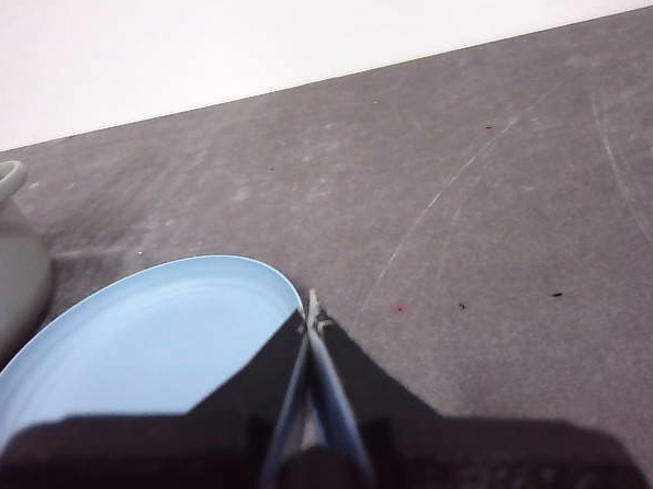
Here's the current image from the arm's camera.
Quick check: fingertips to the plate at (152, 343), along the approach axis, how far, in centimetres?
16.9 centimetres
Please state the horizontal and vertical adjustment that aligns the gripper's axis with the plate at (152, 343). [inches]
left 4.2 inches, then down 4.9 inches
